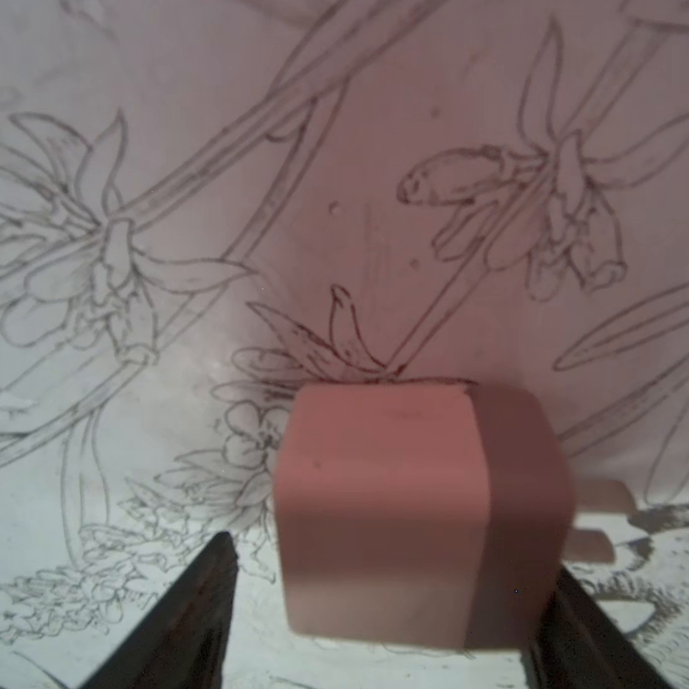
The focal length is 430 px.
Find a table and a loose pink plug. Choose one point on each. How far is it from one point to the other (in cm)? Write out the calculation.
Table: pixel (40, 501), depth ≈ 10.1 cm
Loose pink plug: pixel (407, 507), depth ≈ 6.3 cm
Offset in the image plane ≈ 8.5 cm
Depth offset = 10.1 − 6.3 = 3.8 cm
Straight-line distance = √(offset in the image plane² + depth offset²) = √(8.5² + 3.8²) = 9.3 cm
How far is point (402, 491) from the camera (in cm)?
6.4
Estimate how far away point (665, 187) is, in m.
0.067
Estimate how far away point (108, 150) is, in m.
0.066
